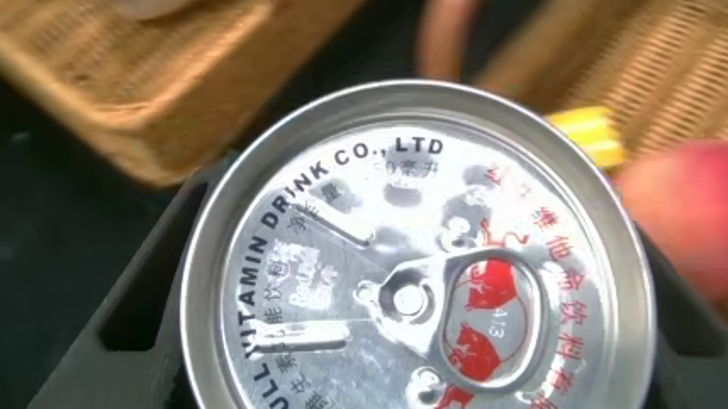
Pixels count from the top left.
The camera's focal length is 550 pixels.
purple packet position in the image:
purple packet not visible
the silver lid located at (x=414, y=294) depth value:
8.2 cm
